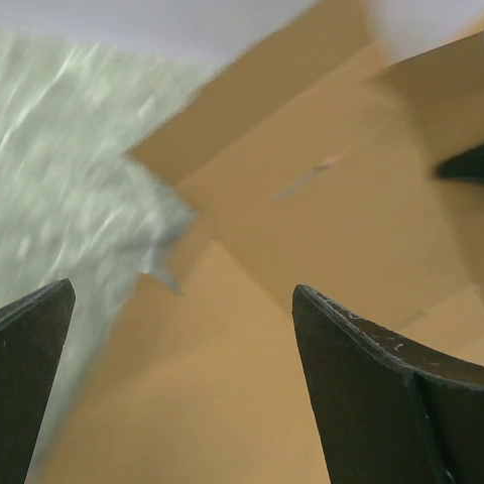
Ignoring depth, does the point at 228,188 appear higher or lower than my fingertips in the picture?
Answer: higher
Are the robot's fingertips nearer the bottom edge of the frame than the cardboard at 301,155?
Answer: yes
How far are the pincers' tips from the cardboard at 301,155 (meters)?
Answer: 0.202 m
